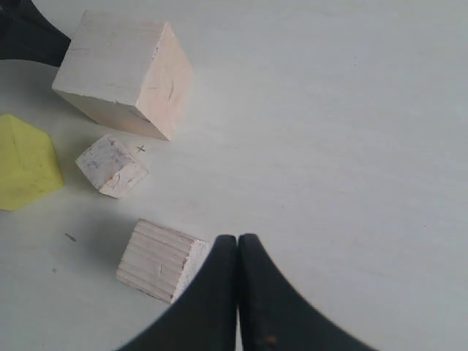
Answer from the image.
What translation, sideways and vertical only, points the jaws at the big pale block at (117, 69)? Tell me briefly. Answer: Translate 9.2 cm to the left and 4.1 cm up.
Sideways move to line up with the small dark cross, please. Tell me briefly. Answer: Close to 9.0 cm to the left.
What is the separation between the fingertips and the small block at (110, 167)? Tell me briefly. Answer: About 22.4 cm straight-line.
